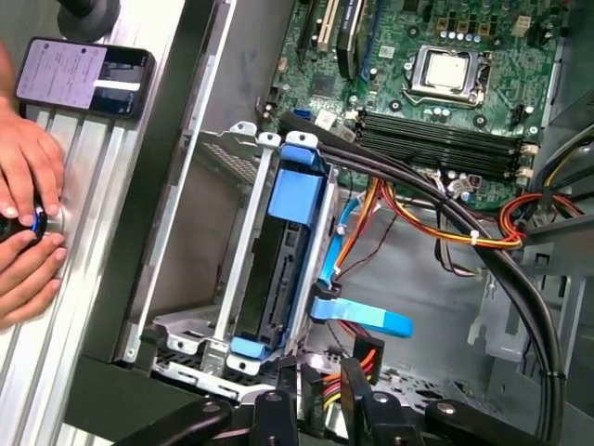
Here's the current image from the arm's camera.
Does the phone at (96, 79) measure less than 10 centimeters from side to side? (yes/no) Yes.
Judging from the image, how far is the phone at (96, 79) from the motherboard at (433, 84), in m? Roughly 0.36 meters.
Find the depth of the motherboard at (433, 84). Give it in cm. The camera is 33 centimeters from the motherboard at (433, 84).
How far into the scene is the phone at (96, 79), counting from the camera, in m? The camera is 0.40 meters from the phone at (96, 79).
